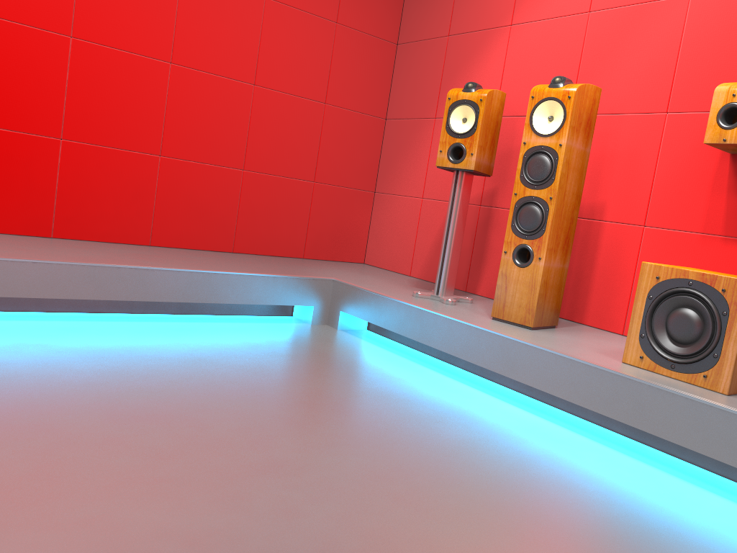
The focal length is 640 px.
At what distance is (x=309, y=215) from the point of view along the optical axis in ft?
13.6

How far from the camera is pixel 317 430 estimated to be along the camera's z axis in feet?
6.01

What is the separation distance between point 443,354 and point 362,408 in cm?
95

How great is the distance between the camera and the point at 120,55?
3.29 metres

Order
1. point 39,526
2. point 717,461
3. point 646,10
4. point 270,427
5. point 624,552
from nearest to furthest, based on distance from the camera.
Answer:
1. point 39,526
2. point 624,552
3. point 270,427
4. point 717,461
5. point 646,10

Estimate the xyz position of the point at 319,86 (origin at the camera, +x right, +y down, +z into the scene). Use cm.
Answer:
(-31, -119, 401)

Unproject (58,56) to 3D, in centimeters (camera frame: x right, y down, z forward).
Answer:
(-152, -108, 312)

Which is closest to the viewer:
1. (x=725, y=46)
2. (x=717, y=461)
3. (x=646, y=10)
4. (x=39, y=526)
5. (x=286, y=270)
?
(x=39, y=526)

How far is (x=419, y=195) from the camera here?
4.04m

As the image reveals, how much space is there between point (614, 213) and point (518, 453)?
1510 millimetres

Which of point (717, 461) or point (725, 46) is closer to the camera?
point (717, 461)

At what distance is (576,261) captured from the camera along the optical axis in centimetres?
311

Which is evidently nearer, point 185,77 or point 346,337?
point 346,337

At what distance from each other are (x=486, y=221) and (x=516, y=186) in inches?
34.5

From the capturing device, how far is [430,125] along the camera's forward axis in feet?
13.1

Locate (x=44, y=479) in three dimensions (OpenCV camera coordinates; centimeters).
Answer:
(-67, 42, 132)

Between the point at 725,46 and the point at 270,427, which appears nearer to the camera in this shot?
the point at 270,427

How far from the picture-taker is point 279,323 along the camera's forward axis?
3239 millimetres

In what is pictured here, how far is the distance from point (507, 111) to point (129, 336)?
2.28m

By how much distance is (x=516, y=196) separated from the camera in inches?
107

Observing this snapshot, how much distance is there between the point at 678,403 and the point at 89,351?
1.95 meters

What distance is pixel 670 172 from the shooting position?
2.76 m

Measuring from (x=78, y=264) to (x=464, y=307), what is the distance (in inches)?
67.3
